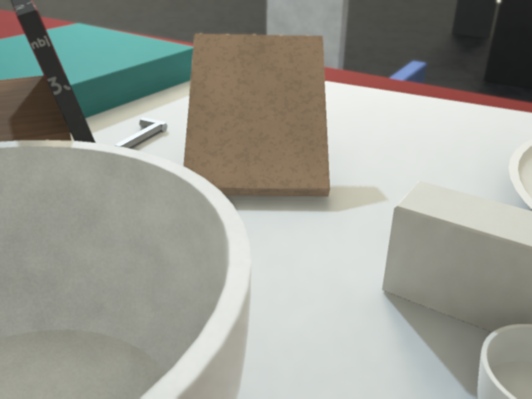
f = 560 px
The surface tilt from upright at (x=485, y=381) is 5°.
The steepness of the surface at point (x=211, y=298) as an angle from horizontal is 80°.
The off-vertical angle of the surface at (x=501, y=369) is 89°.
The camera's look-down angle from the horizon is 29°.
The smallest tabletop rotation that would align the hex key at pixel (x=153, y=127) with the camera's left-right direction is 63°.
